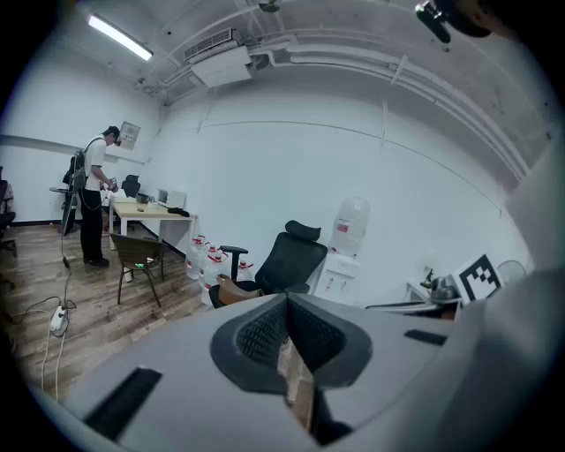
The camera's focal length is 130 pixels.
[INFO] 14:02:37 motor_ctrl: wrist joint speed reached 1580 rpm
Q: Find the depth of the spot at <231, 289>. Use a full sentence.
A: The spot at <231, 289> is at a depth of 75 cm.
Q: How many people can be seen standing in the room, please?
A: One person
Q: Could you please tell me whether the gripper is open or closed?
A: The gripper looks closed, with the tips of its two dark fingers meeting.
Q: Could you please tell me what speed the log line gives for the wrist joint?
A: 1580 rpm
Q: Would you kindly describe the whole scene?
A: This is a wide-angle view of a white-walled room with a wood-look floor and exposed pipes along the ceiling. A person wearing a backpack stands by a table on the left, and a black office chair sits near a water dispenser and several large plastic bottles. The gripper's dark fingers are in the foreground.
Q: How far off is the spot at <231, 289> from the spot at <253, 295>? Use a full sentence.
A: Between the spot at <253, 295> and the spot at <231, 289>, the distance is 15 cm.
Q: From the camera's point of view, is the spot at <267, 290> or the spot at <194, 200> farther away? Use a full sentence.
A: As for the spot at <194, 200> and the spot at <267, 290>, the farther away is the spot at <194, 200>.
